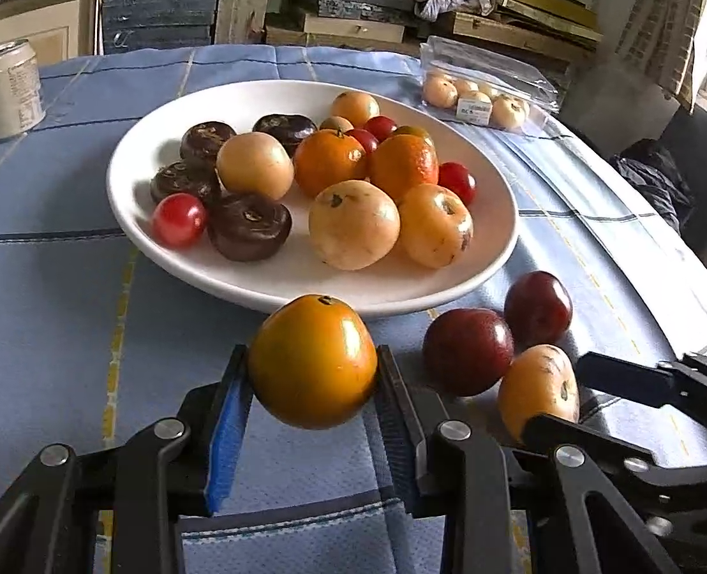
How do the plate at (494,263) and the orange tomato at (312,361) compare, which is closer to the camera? The orange tomato is in front.
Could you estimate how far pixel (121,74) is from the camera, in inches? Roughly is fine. 14 inches, roughly.
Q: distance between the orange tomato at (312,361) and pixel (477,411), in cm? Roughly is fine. I get 11 centimeters.
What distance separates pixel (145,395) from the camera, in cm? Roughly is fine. About 14 centimeters from the camera.
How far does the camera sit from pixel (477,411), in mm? Looks like 171 millimeters.
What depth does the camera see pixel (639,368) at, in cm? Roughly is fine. Approximately 15 centimeters.
